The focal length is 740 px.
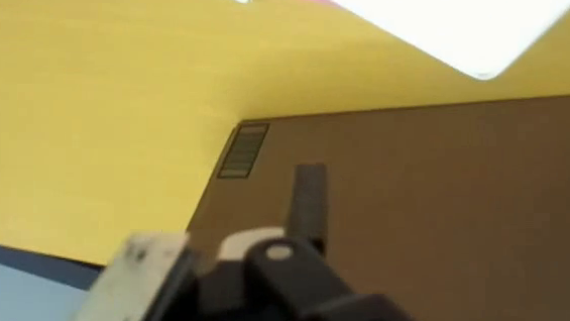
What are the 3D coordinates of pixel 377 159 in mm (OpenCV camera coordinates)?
(89, -1, 705)

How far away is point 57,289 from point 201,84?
2433 mm

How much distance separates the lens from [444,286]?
587mm

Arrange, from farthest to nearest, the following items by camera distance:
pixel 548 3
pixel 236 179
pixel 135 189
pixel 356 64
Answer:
pixel 135 189 → pixel 236 179 → pixel 356 64 → pixel 548 3

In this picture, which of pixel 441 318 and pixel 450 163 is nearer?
pixel 441 318

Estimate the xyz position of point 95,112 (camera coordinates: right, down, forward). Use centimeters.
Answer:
(-22.2, -5.7, 89.8)

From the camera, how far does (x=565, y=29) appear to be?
603 millimetres

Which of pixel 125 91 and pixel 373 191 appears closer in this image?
pixel 373 191

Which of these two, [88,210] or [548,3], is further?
[88,210]

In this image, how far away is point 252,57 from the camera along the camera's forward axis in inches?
29.26

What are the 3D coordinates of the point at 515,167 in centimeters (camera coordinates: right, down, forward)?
(20.1, 0.6, 63.2)

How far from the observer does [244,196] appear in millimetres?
745

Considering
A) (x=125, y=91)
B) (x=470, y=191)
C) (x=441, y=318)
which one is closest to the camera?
(x=441, y=318)

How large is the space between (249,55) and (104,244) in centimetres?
53.4

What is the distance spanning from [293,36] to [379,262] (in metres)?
0.231

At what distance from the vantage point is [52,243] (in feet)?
3.970

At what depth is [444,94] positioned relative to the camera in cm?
70.5

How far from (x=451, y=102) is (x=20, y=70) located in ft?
1.629

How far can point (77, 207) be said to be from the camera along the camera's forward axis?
109.2cm

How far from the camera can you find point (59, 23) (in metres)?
0.794

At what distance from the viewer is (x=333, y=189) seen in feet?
2.306

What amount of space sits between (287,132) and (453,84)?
19.0 cm

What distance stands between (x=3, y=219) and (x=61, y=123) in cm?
33.3
